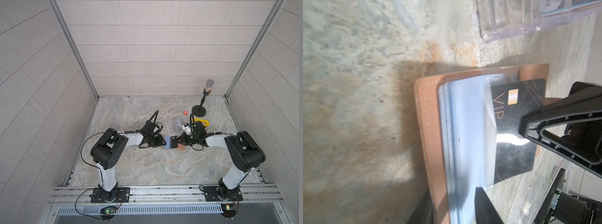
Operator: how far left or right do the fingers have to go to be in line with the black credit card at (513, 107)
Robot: 4.6 cm to the right to line up with the black credit card at (513, 107).
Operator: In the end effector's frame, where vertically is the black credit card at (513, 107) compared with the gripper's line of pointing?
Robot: I'd say 3.8 cm up.
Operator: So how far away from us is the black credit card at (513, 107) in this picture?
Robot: The black credit card at (513, 107) sits about 11.3 cm away.
